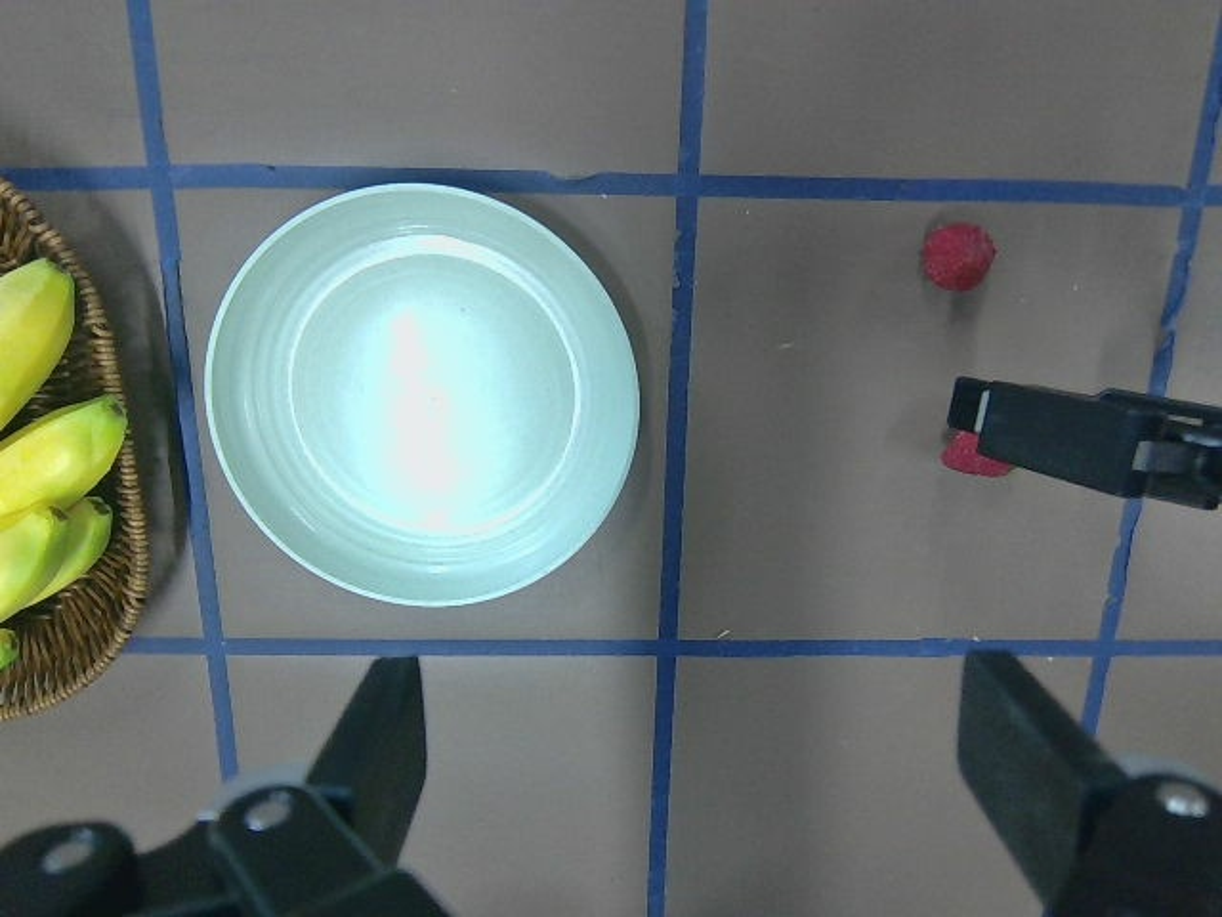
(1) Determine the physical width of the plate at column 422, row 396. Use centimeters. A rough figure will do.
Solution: Approximately 20 centimeters.
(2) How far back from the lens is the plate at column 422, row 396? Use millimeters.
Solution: About 423 millimeters from the camera.
